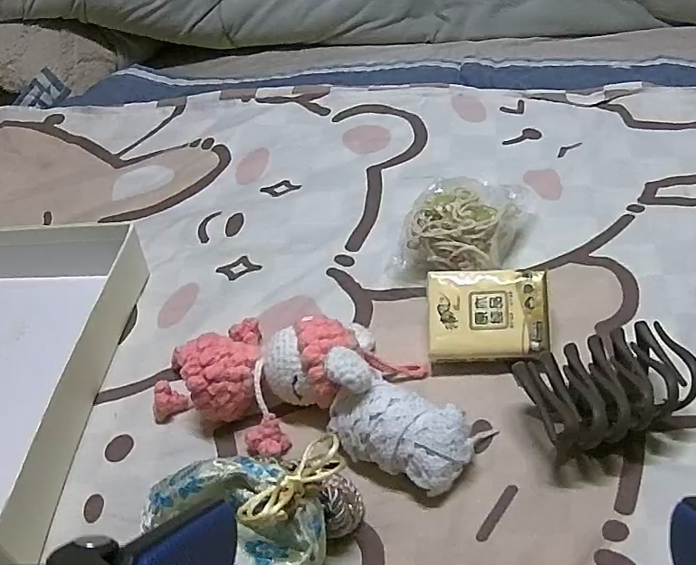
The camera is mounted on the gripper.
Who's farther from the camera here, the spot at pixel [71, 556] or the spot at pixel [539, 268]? the spot at pixel [539, 268]
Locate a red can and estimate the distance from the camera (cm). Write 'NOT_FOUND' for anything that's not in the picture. NOT_FOUND
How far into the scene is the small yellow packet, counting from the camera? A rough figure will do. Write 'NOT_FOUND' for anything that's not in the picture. ~39 cm
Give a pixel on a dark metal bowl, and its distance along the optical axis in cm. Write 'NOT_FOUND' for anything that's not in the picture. NOT_FOUND
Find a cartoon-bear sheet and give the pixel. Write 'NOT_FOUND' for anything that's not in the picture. [300, 180]
